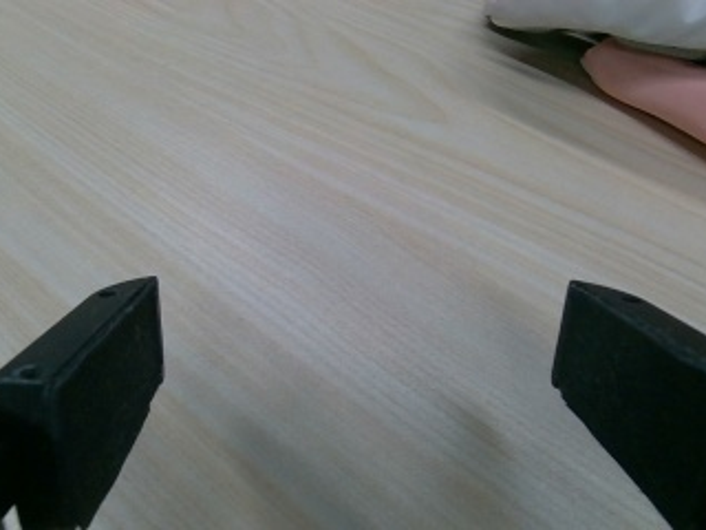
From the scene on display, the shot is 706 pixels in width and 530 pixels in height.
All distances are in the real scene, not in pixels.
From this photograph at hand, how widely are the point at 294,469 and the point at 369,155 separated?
10.3cm

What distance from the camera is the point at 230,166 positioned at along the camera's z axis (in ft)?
0.525

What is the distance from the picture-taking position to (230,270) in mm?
139

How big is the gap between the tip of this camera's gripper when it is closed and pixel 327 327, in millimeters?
22

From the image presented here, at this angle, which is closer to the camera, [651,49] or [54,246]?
[54,246]

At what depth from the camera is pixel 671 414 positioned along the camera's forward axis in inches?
2.77

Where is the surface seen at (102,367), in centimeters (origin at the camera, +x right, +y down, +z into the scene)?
(-3.6, 1.5, 6.6)

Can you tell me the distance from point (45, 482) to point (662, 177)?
18.9cm

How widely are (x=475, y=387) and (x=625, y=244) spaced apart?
0.070 m

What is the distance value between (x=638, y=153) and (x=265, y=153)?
0.129 meters

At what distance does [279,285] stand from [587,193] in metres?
0.105

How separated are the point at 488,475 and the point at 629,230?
0.091 metres

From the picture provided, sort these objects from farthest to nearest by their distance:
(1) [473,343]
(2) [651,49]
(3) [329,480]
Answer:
1. (2) [651,49]
2. (1) [473,343]
3. (3) [329,480]

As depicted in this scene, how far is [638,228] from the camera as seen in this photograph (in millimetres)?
157

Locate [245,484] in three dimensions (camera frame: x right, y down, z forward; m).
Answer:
(-0.025, 0.051, 0.109)

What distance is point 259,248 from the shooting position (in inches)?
5.65

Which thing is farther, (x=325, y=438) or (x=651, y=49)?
(x=651, y=49)

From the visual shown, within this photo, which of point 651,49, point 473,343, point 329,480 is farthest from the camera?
point 651,49

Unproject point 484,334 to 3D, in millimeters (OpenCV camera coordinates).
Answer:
(35, 19, 134)

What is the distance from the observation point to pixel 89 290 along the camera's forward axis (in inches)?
5.18

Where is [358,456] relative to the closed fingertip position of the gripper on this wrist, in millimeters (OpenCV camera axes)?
(2, 39, 2)

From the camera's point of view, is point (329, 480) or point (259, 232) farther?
point (259, 232)

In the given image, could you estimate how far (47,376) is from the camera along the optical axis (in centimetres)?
5.5

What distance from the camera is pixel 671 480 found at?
7.0 centimetres

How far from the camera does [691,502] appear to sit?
0.222 ft

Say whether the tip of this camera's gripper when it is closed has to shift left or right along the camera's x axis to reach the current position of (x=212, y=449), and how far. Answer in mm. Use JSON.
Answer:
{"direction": "left", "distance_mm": 32}

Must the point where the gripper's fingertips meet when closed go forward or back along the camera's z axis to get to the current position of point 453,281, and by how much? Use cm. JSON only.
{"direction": "forward", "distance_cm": 2.9}
